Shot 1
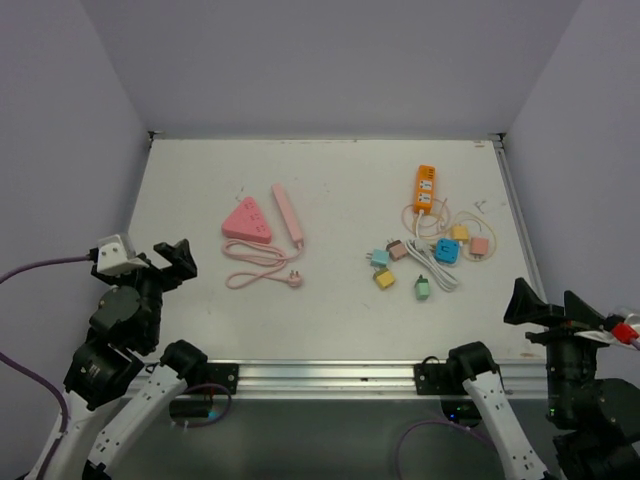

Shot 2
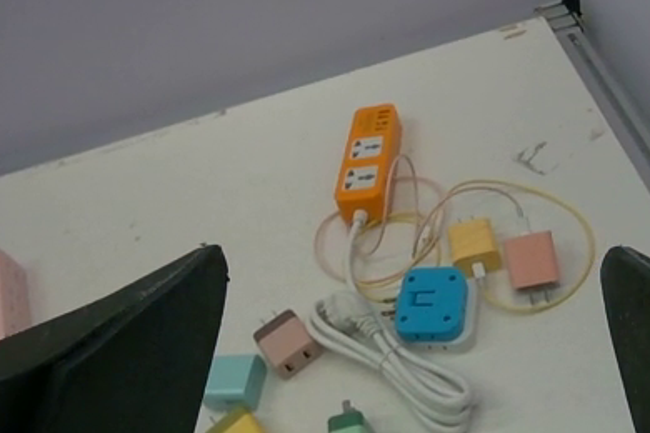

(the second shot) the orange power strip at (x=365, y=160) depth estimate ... 26.6 inches
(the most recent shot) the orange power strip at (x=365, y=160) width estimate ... 2.2 inches
